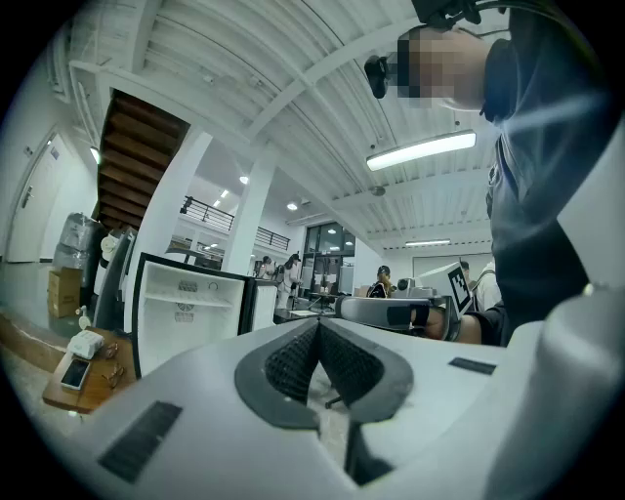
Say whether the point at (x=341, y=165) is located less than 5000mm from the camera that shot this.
yes
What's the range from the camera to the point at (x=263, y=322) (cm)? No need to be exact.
73cm
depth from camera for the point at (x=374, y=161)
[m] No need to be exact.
1.48m
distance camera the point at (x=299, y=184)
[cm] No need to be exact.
218cm
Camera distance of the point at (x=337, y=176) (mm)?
2312mm
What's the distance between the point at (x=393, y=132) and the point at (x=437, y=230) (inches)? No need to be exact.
123in
